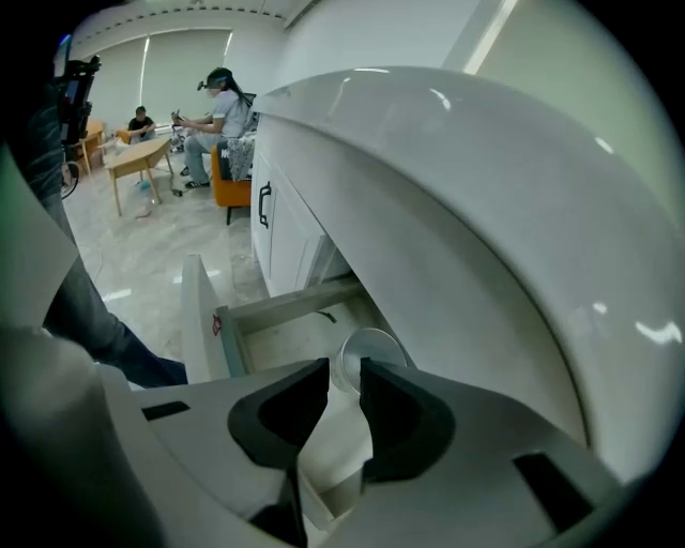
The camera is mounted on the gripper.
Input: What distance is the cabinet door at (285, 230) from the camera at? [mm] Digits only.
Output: 304
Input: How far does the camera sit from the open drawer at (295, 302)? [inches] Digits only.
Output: 7.8
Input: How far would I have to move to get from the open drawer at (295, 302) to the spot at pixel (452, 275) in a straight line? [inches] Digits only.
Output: 6.8
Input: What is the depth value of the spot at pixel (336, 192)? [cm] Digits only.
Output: 14.2
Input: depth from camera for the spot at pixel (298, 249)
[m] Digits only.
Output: 0.261
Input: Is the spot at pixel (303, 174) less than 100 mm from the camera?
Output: No
